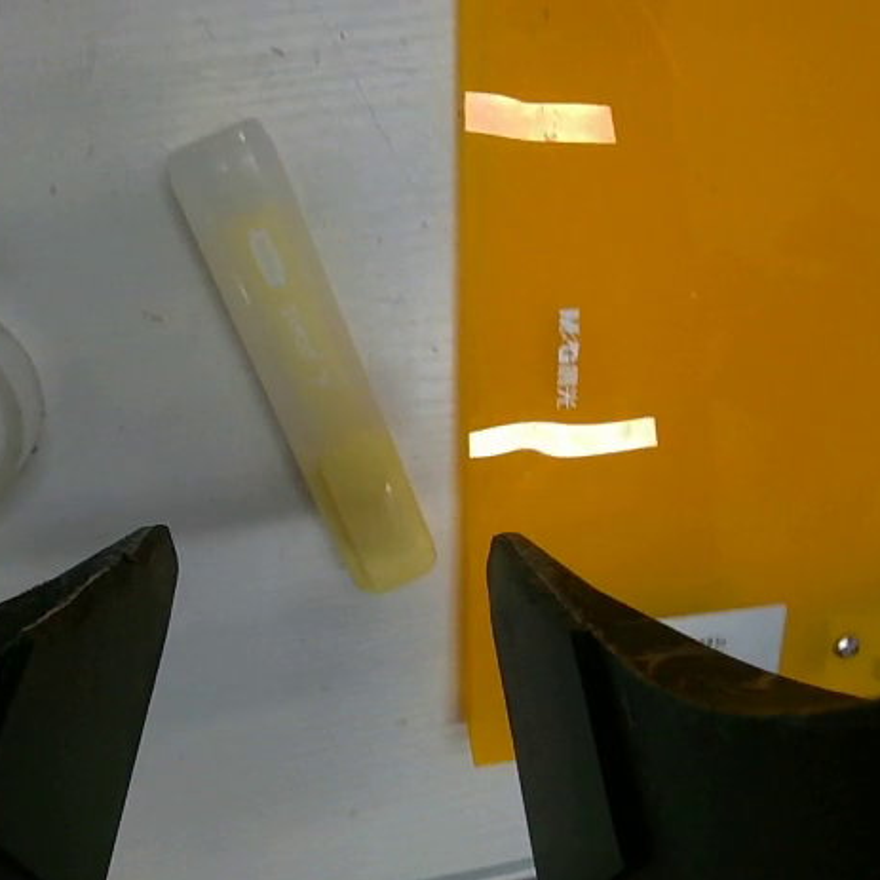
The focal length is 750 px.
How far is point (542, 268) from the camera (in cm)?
18.1
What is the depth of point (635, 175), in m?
0.177
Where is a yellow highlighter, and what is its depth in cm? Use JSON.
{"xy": [227, 179], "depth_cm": 16.3}
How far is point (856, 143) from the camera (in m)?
0.181
